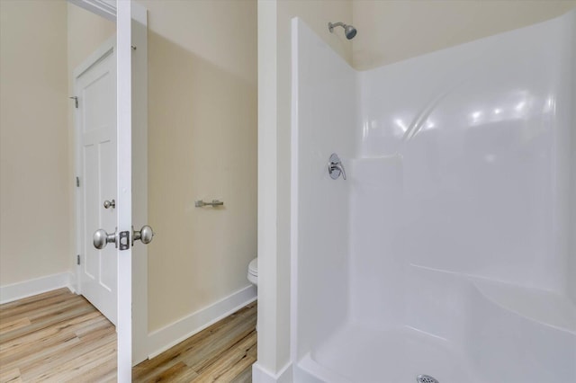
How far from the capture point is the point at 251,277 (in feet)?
5.89

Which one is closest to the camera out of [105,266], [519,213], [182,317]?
[105,266]

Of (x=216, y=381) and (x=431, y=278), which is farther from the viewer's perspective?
(x=431, y=278)

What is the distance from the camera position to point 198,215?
1.74 meters

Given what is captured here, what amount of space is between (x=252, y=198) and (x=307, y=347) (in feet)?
4.05

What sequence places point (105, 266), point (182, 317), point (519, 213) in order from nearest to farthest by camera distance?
point (105, 266)
point (519, 213)
point (182, 317)

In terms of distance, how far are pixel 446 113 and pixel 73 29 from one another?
2.18 metres

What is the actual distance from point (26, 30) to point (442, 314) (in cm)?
313

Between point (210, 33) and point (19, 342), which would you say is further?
point (210, 33)

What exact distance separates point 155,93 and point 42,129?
0.82 meters

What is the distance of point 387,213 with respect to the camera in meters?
1.68

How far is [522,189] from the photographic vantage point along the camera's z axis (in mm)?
1353

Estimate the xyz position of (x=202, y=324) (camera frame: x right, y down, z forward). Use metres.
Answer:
(-0.60, 0.94, 1.76)

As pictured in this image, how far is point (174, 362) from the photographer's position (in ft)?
4.69

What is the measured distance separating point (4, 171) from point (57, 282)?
1014mm

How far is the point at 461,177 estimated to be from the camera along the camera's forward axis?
149 cm

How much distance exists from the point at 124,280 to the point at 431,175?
67.2 inches

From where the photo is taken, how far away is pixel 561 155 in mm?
1275

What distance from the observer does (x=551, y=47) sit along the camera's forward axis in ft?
4.23

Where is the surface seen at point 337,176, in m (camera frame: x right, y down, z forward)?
(0.31, -0.09, 1.59)

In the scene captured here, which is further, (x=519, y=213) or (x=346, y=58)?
(x=346, y=58)

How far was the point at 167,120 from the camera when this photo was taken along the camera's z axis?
5.04ft

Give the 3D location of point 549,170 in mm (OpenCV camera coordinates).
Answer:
(1364, -110, 1297)
